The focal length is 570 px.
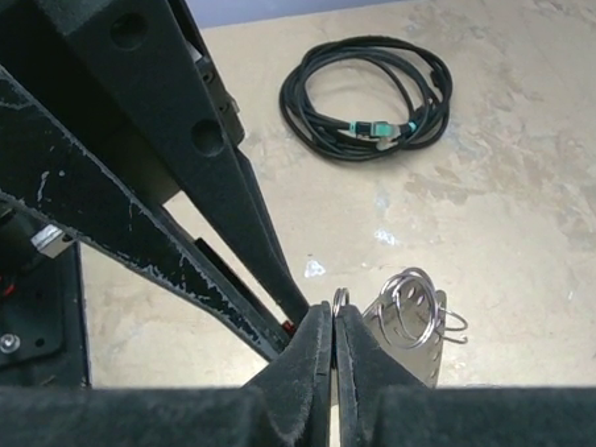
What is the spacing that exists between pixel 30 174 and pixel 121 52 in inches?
1.25

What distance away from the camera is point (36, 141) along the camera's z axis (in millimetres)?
120

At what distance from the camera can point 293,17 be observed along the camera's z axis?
671 mm

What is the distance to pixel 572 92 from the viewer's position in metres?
0.605

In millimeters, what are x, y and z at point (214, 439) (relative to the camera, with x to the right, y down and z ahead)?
(-5, 13, 34)

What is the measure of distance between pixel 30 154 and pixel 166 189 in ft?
0.127

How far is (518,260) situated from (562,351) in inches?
3.30

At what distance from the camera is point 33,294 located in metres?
0.448

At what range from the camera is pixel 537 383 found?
419 mm

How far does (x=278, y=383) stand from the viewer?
0.093 m

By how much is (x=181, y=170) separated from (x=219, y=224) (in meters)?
0.018

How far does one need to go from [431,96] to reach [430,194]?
4.81 inches

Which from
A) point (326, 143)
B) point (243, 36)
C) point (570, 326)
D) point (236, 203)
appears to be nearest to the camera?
point (236, 203)

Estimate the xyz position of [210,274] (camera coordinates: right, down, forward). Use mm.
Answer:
(-22, 13, 151)

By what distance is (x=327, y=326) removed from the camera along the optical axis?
127 mm

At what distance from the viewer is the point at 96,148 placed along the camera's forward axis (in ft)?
0.470

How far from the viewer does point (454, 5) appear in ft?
2.273

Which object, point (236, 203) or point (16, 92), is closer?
point (16, 92)

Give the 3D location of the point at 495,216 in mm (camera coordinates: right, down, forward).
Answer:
(179, -6, 506)

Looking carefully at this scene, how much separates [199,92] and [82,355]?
1.143 feet

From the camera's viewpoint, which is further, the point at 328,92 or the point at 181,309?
the point at 328,92

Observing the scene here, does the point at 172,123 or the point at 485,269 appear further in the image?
the point at 485,269

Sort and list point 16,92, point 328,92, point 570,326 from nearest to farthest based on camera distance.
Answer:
point 16,92
point 570,326
point 328,92
